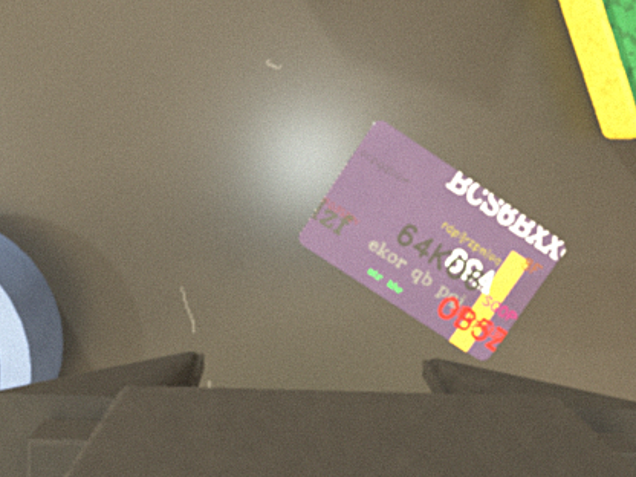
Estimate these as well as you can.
- Break down the path from the hand to the card into its three gripper-frame parts. Give it in cm.
= right: 4.8; up: 1.8; forward: 6.4
- How far must I translate sideways so my jaws align with the spot at (358, 308), in cm?
= right: 2.1
- What's the approach distance from the fingertips to the spot at (358, 308), in cm?
= 6.4
- Alignment to the spot at (11, 275), two components please: lateral and vertical. Give it in cm.
= left: 9.8; up: 1.0
